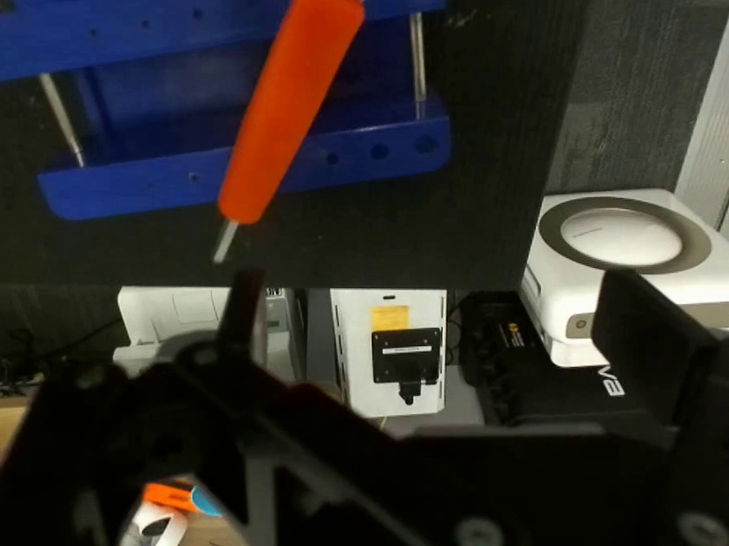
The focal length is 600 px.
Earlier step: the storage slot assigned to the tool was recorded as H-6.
Is the spot at pixel [365, 330] or is the spot at pixel [162, 169] the farther one from the camera? Reply in plain English. -> Of the spot at pixel [365, 330] and the spot at pixel [162, 169], the one sitting further away is the spot at pixel [365, 330].
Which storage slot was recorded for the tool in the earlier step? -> Slot H-6.
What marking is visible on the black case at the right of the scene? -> Light-coloured lettering, including the letters "VA", is visible on it.
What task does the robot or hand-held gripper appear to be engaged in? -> It appears to be picking up or placing a screwdriver-like tool at a blue rack.
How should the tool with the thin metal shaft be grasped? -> Firmly, by its handle.
what is distance of the white case located at [388, 342] to the camera
Reply in plain English. -> Along the camera's viewing axis, the white case located at [388, 342] is 1.157 metres out.
How far back from the lens is the spot at pixel [409, 201]? Reply in plain English. -> Looking through the camera, the spot at pixel [409, 201] is about 0.385 metres away.
